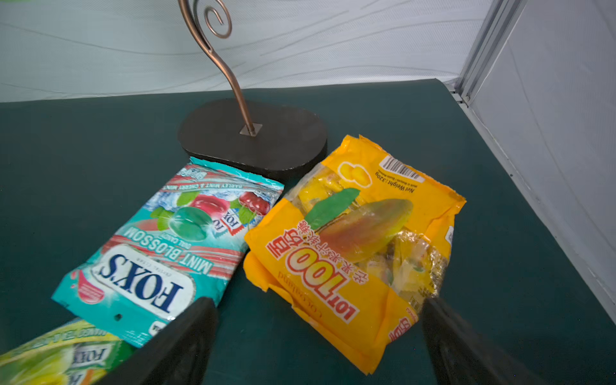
Does the yellow mango packet at pixel 351,243 appear on the right-hand side relative to the gripper? Write 1 for yes and 0 for no.
Answer:
1
Looking down the gripper's axis, how far ahead of the tips is the yellow mango packet at pixel 351,243? No need to be exact. Don't use digits.
Answer:
three inches
